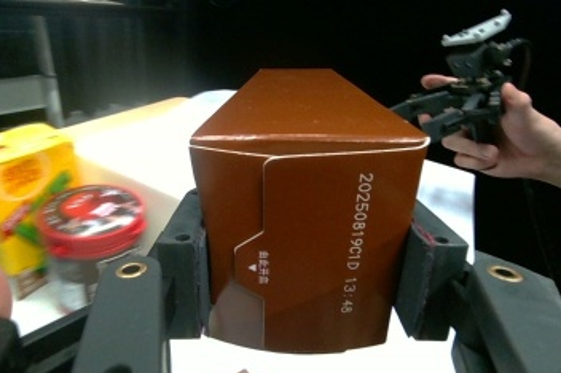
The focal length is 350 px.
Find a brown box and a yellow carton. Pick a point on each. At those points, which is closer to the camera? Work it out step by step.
Brown box: pixel (306, 155), depth ≈ 7.0 cm
Yellow carton: pixel (11, 168), depth ≈ 20.8 cm
Compare the depths: 7.0 < 20.8
Answer: brown box
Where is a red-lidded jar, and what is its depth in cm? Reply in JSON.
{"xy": [91, 222], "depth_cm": 21.4}
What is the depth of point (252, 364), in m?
0.232
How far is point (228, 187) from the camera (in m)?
0.074
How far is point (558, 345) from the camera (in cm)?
5.1
